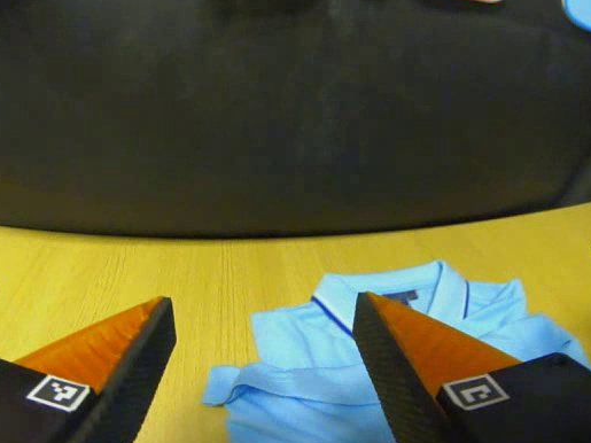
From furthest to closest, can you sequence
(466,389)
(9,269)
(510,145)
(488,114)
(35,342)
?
(510,145)
(488,114)
(9,269)
(35,342)
(466,389)

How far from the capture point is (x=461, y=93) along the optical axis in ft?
1.113

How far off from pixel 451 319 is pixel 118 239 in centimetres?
36.2

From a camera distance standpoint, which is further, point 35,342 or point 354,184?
point 354,184

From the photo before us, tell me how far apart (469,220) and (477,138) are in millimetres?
147

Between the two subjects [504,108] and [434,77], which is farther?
[504,108]

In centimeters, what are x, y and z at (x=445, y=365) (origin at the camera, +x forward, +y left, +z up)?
(9.7, -4.5, -5.1)

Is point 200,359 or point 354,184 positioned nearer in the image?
point 200,359

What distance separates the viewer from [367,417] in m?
0.226

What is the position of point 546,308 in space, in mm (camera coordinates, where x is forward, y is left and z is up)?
(325, -273, -123)

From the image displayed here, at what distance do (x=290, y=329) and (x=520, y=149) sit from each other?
380 mm

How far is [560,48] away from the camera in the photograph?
32.6cm

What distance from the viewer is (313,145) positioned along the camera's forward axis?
34.7 cm

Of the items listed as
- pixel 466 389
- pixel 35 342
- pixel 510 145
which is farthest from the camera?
pixel 510 145

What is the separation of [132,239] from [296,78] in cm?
26.6

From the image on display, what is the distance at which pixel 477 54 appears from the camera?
31.2 centimetres

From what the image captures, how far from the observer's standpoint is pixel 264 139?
33.2 cm

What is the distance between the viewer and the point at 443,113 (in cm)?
35.1

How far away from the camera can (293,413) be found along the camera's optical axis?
22.5cm

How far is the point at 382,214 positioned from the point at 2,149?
1.404 ft

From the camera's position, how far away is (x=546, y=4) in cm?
28.5

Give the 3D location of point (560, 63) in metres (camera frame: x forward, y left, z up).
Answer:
(0.340, -0.352, 0.204)

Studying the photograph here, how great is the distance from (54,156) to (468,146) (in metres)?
0.447
